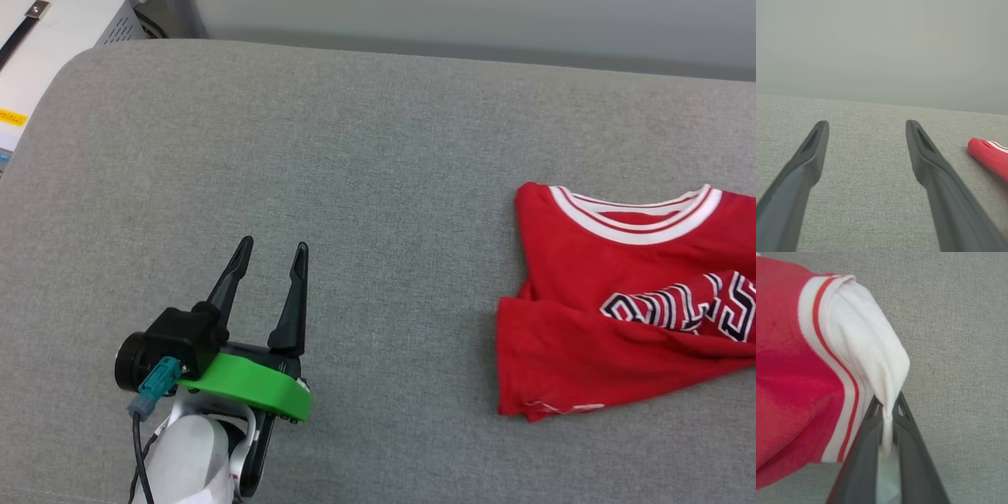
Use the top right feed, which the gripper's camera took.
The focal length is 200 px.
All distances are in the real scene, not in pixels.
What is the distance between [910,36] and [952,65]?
6.75 inches

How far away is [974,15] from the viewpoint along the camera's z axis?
0.559 m

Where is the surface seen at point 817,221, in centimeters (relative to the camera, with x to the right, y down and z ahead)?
(-6.4, 9.4, 18.9)

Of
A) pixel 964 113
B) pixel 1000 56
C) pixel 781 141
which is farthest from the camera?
pixel 1000 56

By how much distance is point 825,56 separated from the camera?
0.568m

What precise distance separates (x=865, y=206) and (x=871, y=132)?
13.0 cm

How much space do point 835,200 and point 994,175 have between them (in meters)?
0.223

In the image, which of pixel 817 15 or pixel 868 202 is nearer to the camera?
pixel 868 202

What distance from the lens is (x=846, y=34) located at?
1.766 feet

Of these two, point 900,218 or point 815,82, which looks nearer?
point 900,218

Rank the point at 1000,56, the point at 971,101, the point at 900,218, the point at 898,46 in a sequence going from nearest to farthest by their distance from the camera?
the point at 900,218 < the point at 898,46 < the point at 1000,56 < the point at 971,101

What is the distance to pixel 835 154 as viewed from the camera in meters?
0.263

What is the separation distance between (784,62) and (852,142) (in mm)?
436

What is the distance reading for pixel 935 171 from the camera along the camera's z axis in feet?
0.253

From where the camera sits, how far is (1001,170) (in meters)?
0.277

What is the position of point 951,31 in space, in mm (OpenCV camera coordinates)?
(200, -278, 575)

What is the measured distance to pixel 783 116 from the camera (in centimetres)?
31.4

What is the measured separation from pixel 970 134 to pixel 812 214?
0.302 metres

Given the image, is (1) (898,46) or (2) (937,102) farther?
(2) (937,102)

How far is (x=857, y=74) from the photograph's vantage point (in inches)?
24.21

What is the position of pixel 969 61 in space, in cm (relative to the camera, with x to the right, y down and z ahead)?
(27.9, -20.6, 64.3)

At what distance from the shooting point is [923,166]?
0.083 meters

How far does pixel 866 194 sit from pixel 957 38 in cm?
55.5
